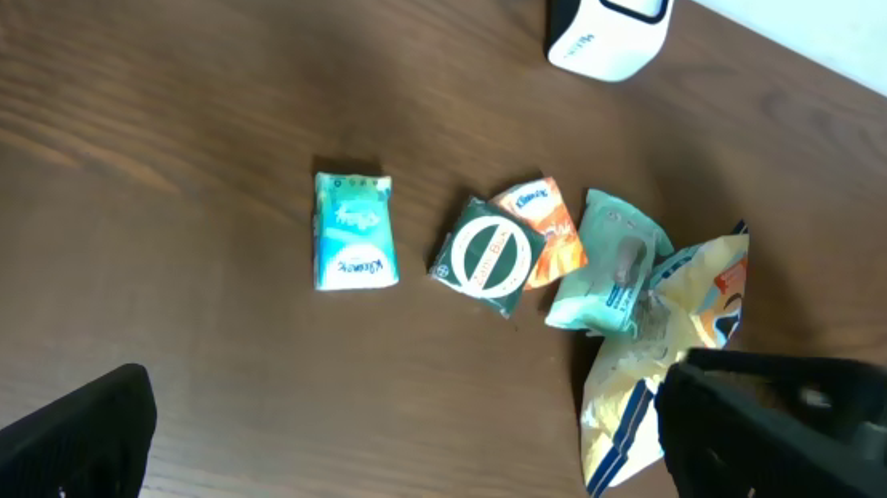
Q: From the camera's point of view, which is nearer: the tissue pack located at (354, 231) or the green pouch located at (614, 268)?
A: The nearer one is the tissue pack.
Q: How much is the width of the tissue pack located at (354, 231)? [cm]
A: Around 5.0 centimeters, I'd say.
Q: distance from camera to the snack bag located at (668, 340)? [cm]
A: That's 36.6 centimeters.
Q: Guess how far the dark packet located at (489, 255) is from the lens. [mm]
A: Approximately 357 millimeters.
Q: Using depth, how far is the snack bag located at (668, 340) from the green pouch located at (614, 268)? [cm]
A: roughly 6.2 centimeters
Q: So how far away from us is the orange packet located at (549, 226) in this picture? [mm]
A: Its depth is about 388 millimeters.
